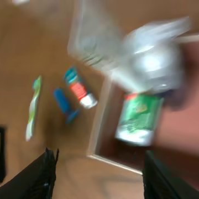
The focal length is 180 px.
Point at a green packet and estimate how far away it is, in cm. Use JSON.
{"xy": [141, 119], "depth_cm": 30.6}
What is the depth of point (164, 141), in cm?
30.1
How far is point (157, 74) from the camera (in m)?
0.228
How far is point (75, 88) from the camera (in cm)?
43.3
